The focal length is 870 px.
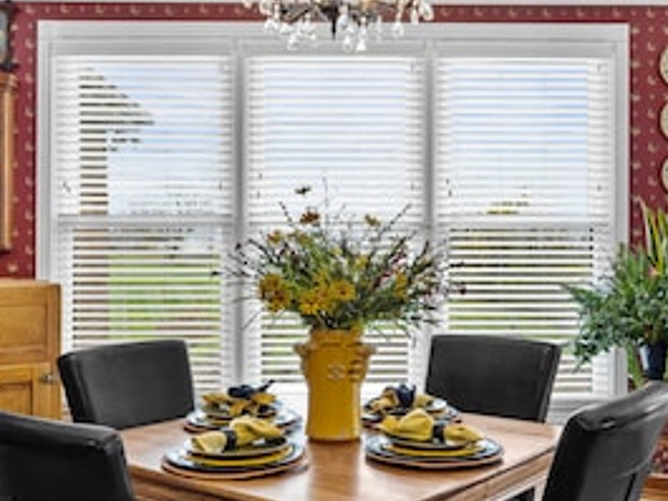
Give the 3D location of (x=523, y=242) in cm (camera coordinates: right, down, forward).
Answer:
(97, -4, 441)

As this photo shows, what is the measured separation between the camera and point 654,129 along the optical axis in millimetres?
4387

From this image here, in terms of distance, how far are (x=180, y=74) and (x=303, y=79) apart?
0.63 m

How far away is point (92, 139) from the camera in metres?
4.41

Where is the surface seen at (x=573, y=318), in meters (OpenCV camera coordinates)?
(1.22, 0.35, 4.40)

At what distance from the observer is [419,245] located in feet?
14.6

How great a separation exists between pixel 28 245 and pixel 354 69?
6.12 feet

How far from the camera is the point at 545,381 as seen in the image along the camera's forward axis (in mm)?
2875

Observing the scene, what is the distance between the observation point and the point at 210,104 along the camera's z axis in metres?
4.39

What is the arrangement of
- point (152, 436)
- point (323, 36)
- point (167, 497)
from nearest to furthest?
point (167, 497) < point (152, 436) < point (323, 36)

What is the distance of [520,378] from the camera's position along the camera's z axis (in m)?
2.93

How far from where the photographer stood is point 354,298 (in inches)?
87.7

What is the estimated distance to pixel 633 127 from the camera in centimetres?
439

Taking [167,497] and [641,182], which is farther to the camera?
[641,182]

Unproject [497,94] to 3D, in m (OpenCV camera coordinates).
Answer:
(0.84, -0.80, 4.40)

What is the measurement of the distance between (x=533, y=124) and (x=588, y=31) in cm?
55

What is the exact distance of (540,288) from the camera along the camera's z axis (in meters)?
4.41

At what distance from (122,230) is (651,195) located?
2697 millimetres

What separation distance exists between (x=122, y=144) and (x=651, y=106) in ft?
8.85

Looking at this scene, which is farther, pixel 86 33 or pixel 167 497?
pixel 86 33

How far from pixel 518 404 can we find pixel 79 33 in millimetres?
2883

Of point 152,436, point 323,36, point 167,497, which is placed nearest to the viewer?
point 167,497

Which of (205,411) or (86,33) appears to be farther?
(86,33)
